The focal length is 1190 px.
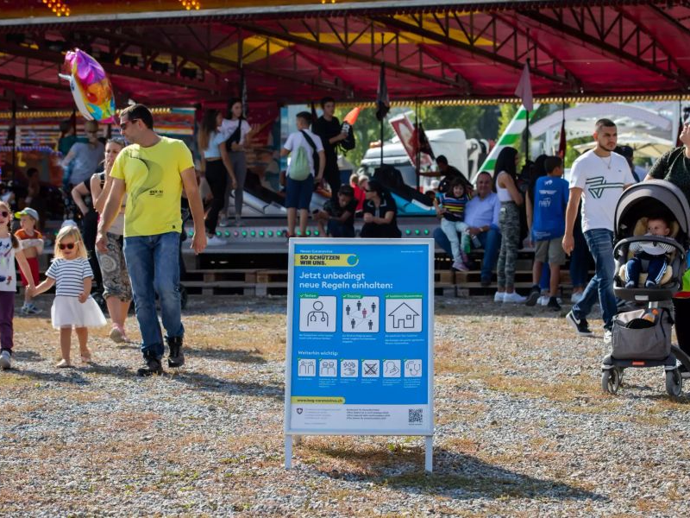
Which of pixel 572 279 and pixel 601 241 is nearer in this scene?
pixel 601 241

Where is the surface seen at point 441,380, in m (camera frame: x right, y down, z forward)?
(0.65, 0.82, 8.04)

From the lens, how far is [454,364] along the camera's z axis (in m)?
8.77

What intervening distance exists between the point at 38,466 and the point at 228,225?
1198cm

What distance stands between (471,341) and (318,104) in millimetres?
12741

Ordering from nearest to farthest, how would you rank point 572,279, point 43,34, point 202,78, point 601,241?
point 601,241 < point 572,279 < point 43,34 < point 202,78

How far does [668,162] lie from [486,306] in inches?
227

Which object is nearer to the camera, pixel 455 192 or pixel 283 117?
pixel 455 192

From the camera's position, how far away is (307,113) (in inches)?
622

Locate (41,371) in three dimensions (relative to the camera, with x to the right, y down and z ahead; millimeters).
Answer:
(-2197, 816, 8664)

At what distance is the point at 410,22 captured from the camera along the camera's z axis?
1774 cm

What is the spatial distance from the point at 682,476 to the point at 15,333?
7384 mm

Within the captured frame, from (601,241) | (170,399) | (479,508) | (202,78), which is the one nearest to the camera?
(479,508)

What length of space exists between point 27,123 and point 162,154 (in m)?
17.1

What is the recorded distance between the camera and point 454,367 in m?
8.63

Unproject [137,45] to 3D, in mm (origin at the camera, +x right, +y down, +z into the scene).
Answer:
(-3287, -3383, 18922)

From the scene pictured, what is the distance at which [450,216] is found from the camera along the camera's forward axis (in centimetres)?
1471

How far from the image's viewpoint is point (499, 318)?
39.3ft

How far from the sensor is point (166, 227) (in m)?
8.06

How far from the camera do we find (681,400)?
23.2ft

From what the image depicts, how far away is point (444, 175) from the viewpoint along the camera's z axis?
17.8 meters

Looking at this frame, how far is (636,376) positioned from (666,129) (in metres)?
21.2

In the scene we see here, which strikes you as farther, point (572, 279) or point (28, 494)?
point (572, 279)
